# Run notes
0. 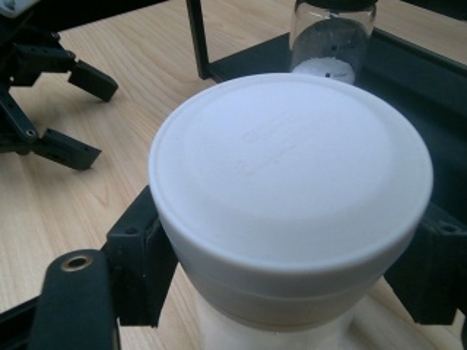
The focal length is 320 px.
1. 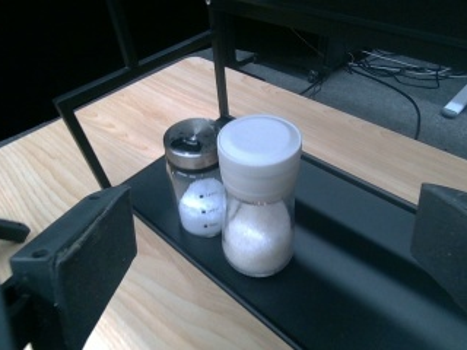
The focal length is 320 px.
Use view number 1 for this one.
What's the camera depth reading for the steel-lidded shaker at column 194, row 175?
The distance between the lens and the steel-lidded shaker at column 194, row 175 is 266 mm.
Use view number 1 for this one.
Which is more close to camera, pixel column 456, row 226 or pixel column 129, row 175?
Between pixel column 129, row 175 and pixel column 456, row 226, the nearer to the camera turns out to be pixel column 456, row 226.
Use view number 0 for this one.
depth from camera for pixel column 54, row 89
From where the picture was taken, pixel column 54, row 89 is about 338 mm away.
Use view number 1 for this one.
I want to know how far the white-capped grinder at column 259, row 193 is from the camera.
The estimated depth of the white-capped grinder at column 259, row 193 from the camera is 211 mm.
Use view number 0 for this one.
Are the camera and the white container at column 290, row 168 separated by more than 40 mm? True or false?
True.
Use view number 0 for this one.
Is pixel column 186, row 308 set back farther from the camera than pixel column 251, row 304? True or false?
True.
